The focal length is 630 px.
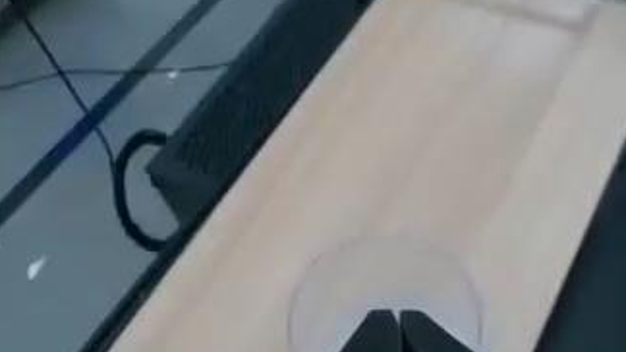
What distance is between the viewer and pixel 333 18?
43.66 inches

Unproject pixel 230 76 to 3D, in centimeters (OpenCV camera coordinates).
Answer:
(-13.6, -16.3, 107.0)

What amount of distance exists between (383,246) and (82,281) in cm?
128.8

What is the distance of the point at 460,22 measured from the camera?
1.481 ft

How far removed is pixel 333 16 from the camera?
111.3cm

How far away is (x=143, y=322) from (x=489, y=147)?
0.228 meters

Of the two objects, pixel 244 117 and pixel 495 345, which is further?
pixel 244 117

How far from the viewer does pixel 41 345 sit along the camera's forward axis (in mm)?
1389

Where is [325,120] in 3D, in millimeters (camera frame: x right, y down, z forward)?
(9, -35, 415)

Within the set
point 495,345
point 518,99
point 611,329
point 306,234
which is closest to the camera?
point 495,345

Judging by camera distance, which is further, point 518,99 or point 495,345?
point 518,99

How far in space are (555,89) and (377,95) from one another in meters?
0.114

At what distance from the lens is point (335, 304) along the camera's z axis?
0.334 m

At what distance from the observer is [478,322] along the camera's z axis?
0.315 metres

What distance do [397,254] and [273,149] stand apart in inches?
4.37

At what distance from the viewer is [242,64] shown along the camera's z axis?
1.079 m

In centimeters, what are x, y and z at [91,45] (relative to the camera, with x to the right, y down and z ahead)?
(-69.4, -40.6, 204.2)

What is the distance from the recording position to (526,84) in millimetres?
407

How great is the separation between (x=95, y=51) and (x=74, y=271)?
0.810 meters

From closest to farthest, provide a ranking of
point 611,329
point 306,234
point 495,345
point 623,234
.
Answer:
point 495,345 → point 306,234 → point 611,329 → point 623,234

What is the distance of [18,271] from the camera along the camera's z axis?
60.17 inches

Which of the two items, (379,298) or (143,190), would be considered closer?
(379,298)

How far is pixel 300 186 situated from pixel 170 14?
1.827 m
